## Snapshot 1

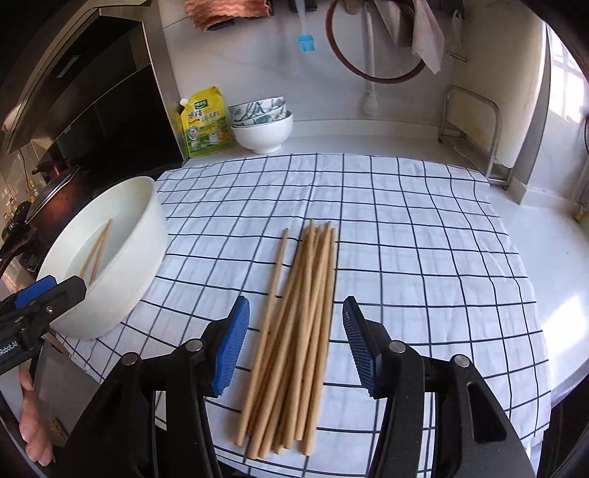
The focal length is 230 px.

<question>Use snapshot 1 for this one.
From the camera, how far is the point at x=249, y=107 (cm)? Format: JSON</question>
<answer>{"answer_cm": 35.3}</answer>
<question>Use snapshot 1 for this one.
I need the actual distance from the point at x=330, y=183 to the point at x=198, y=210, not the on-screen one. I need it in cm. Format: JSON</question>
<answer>{"answer_cm": 21.9}</answer>
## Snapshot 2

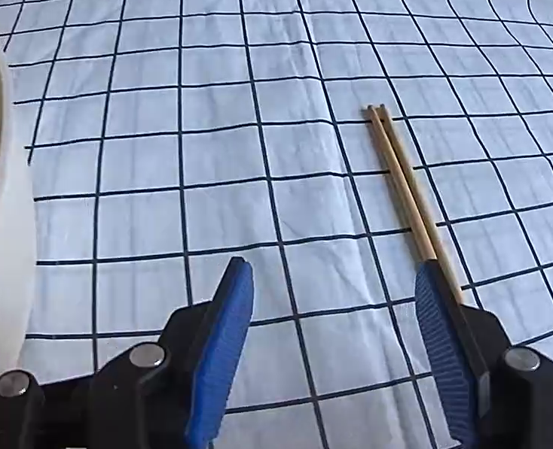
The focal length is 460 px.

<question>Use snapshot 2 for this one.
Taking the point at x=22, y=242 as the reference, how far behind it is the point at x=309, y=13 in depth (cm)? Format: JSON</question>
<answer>{"answer_cm": 15.5}</answer>
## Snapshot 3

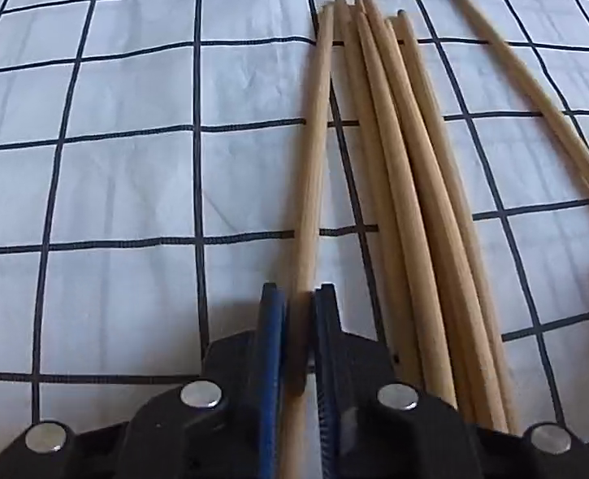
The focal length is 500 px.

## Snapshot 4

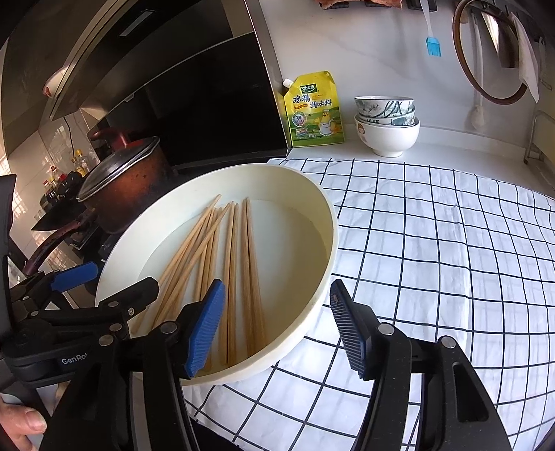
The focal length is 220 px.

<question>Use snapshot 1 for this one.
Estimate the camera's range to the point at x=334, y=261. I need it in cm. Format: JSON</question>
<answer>{"answer_cm": 23.9}</answer>
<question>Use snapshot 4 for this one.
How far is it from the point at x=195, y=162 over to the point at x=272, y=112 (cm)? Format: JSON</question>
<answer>{"answer_cm": 28.5}</answer>
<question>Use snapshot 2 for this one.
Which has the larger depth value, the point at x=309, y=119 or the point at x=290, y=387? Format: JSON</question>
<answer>{"answer": "point at x=309, y=119"}</answer>
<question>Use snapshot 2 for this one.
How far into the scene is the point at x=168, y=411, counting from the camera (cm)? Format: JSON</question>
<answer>{"answer_cm": 7.6}</answer>
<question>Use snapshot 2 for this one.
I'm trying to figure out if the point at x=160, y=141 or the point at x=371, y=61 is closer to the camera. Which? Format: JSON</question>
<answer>{"answer": "point at x=160, y=141"}</answer>
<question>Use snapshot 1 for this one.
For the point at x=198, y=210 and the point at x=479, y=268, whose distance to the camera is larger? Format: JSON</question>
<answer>{"answer": "point at x=198, y=210"}</answer>
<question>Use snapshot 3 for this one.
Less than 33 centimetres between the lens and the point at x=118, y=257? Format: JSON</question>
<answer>{"answer": true}</answer>
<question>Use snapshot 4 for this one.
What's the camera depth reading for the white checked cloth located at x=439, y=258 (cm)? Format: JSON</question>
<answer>{"answer_cm": 20.9}</answer>
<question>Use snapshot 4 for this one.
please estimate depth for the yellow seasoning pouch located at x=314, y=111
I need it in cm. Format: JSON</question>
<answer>{"answer_cm": 45.9}</answer>
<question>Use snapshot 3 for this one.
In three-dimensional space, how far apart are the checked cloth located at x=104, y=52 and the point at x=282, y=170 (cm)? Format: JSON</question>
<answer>{"answer_cm": 8.7}</answer>
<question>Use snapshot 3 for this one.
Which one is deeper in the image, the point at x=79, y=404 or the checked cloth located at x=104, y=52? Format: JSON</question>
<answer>{"answer": "checked cloth located at x=104, y=52"}</answer>
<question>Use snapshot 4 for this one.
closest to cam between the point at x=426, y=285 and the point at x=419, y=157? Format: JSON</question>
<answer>{"answer": "point at x=426, y=285"}</answer>
